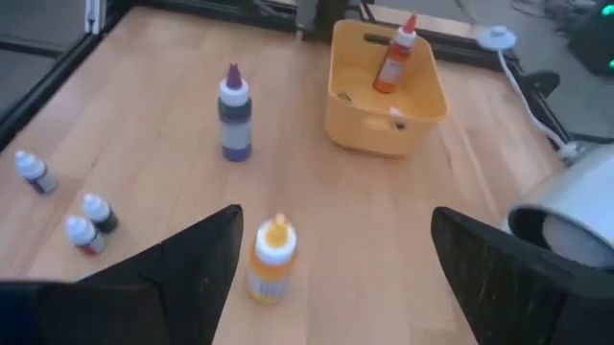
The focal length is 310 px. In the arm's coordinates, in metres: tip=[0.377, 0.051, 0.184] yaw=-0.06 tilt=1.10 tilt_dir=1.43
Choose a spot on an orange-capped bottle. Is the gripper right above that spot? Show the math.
Orange-capped bottle: at (271, 258)
Where the gripper would land: below the image
Offset right in the image: about -0.018 m
Offset up in the image: about 0.035 m
Image right, in the arm's axes = (cos(yaw), sin(yaw)) = (cos(-0.06), sin(-0.06)) = (0.998, -0.060)
Image up, in the arm's axes = (-sin(yaw), cos(yaw)) = (0.060, 0.998)
Move = offset right * image right + offset up * image up = -0.018 * (0.998, -0.060) + 0.035 * (0.060, 0.998) = (-0.016, 0.036) m
New position = tip + move = (0.377, 0.051) + (-0.016, 0.036) = (0.361, 0.087) m
Distance to move = sqrt((-0.016)^2 + 0.036^2) = 0.039 m
Lined up (within 0.02 m)? 0.039 >= 0.02, so no
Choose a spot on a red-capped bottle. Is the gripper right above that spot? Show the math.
Red-capped bottle: at (393, 57)
Where the gripper would land: below the image
Offset right in the image: about 0.127 m
Offset up in the image: about 0.347 m
Image right, in the arm's axes = (cos(yaw), sin(yaw)) = (cos(-0.06), sin(-0.06)) = (0.998, -0.060)
Image up, in the arm's axes = (-sin(yaw), cos(yaw)) = (0.060, 0.998)
Move = offset right * image right + offset up * image up = 0.127 * (0.998, -0.060) + 0.347 * (0.060, 0.998) = (0.148, 0.339) m
New position = tip + move = (0.377, 0.051) + (0.148, 0.339) = (0.525, 0.390) m
Distance to move = sqrt(0.148^2 + 0.339^2) = 0.370 m
Lined up (within 0.02 m)? 0.370 >= 0.02, so no
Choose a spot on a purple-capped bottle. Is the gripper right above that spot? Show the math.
Purple-capped bottle: at (233, 113)
Where the gripper would land: below the image
Offset right in the image: about -0.066 m
Offset up in the image: about 0.187 m
Image right, in the arm's axes = (cos(yaw), sin(yaw)) = (cos(-0.06), sin(-0.06)) = (0.998, -0.060)
Image up, in the arm's axes = (-sin(yaw), cos(yaw)) = (0.060, 0.998)
Move = offset right * image right + offset up * image up = -0.066 * (0.998, -0.060) + 0.187 * (0.060, 0.998) = (-0.055, 0.191) m
New position = tip + move = (0.377, 0.051) + (-0.055, 0.191) = (0.322, 0.242) m
Distance to move = sqrt((-0.055)^2 + 0.191^2) = 0.199 m
Lined up (within 0.02 m)? 0.199 >= 0.02, so no
